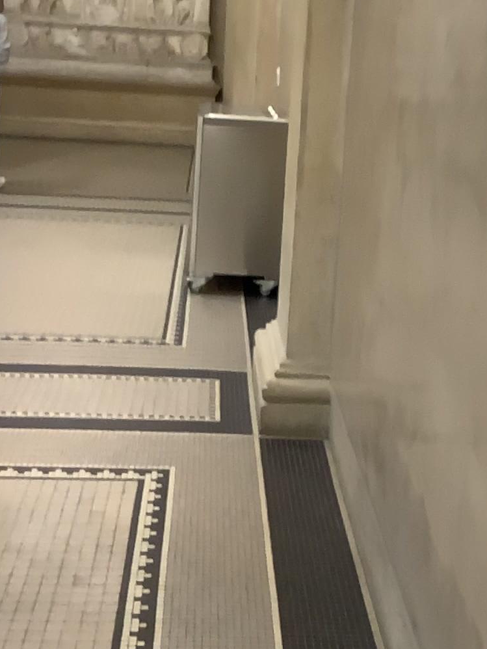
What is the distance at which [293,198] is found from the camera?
405 cm

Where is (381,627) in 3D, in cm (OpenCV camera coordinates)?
(35, 76, 272)

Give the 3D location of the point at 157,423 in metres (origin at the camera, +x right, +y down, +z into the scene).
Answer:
(-0.33, 0.37, 4.09)

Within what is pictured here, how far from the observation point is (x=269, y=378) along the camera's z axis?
4204 mm

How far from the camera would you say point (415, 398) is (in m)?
2.44

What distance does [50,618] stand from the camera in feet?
9.18

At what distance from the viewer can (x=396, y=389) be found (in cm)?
267

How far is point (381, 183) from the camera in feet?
9.72

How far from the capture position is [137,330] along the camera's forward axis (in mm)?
5035

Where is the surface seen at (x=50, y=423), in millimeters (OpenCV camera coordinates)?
(-724, 364, 4047)

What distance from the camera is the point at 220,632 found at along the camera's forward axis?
275cm

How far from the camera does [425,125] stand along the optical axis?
2442 millimetres
